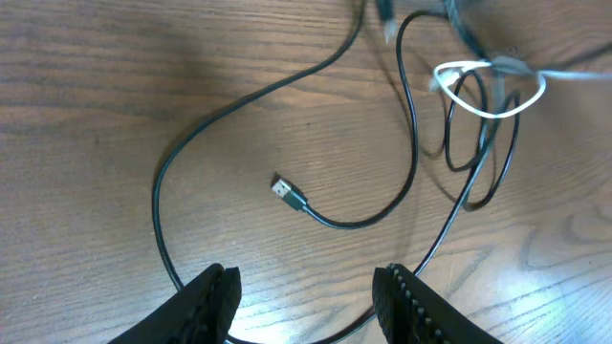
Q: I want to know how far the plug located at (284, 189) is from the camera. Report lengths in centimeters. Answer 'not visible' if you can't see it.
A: 27
